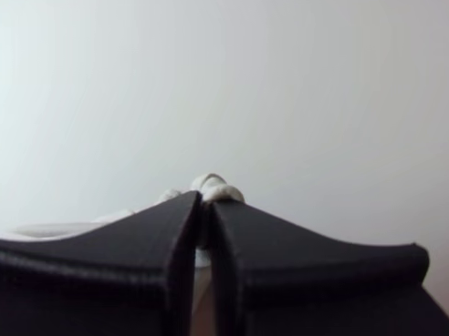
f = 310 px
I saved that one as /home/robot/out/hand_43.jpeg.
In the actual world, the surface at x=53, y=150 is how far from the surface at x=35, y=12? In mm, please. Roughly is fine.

364

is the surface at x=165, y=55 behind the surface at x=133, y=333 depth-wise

Yes.

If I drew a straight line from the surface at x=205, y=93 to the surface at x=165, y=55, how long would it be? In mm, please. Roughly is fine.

110

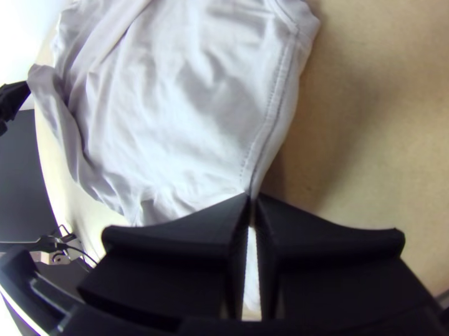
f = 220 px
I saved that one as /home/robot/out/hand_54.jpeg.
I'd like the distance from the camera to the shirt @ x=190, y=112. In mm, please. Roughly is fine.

170

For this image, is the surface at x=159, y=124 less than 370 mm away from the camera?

Yes.

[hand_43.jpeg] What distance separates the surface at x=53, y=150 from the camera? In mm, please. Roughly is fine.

632

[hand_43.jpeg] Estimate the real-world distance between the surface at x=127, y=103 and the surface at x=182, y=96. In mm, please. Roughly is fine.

115

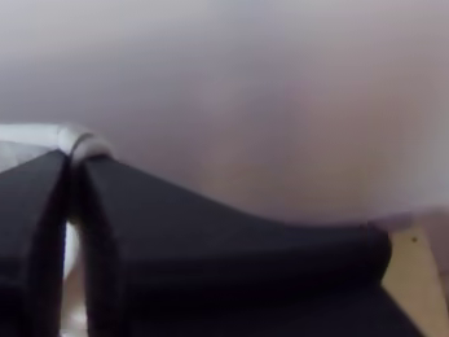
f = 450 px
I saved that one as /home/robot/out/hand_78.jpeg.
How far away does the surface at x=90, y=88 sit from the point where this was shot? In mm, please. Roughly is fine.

463

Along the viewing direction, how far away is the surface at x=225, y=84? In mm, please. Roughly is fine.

477

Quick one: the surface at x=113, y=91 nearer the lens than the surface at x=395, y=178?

Yes.

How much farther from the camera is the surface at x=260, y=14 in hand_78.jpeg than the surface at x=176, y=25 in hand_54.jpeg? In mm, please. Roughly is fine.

259

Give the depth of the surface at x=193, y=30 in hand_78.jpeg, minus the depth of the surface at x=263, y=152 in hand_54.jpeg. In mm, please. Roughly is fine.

301

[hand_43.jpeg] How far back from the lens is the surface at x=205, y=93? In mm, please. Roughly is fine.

548

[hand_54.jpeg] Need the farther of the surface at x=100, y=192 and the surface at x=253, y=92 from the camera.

surface at x=100, y=192

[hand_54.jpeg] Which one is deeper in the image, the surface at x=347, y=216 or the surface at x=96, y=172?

surface at x=96, y=172

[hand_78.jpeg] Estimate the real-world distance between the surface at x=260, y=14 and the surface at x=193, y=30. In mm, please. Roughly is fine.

70

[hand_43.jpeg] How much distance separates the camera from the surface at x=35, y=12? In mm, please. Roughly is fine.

614

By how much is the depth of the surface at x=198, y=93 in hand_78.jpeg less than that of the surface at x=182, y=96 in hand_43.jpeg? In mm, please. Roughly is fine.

76

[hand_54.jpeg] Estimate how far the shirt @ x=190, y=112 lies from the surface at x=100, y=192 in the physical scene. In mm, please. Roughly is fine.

205

